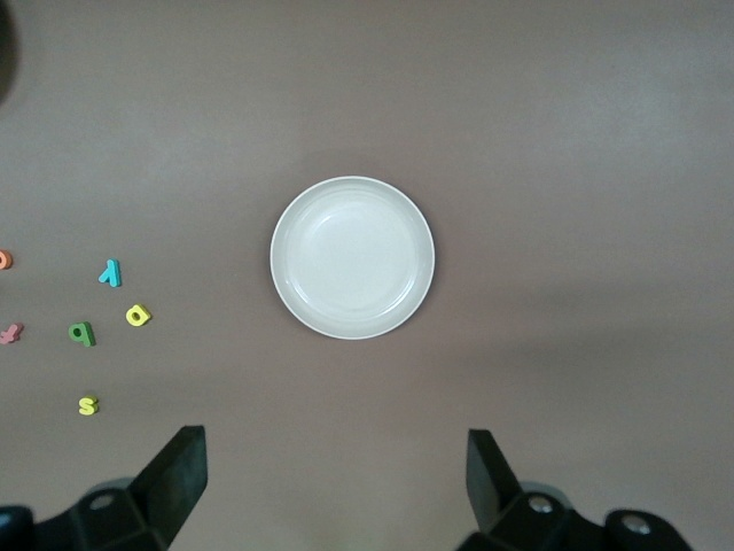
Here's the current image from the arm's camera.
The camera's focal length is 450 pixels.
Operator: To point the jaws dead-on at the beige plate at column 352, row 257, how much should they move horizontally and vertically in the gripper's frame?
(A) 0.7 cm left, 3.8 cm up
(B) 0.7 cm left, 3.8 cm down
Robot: A
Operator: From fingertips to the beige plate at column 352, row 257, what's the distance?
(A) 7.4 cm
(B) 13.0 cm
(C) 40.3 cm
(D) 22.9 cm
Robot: C
